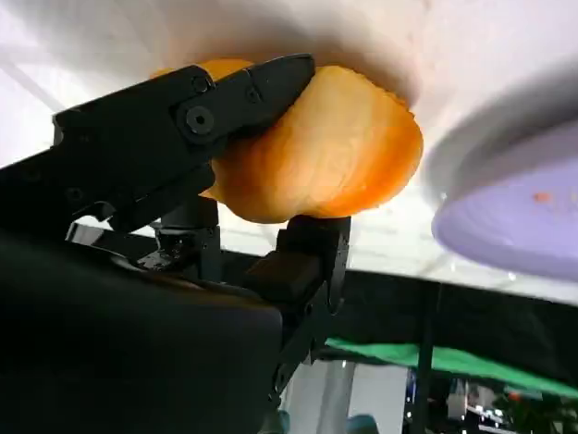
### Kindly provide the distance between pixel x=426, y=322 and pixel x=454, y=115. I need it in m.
0.673 metres

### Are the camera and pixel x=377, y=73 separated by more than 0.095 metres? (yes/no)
yes

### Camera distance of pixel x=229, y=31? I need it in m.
0.116 metres

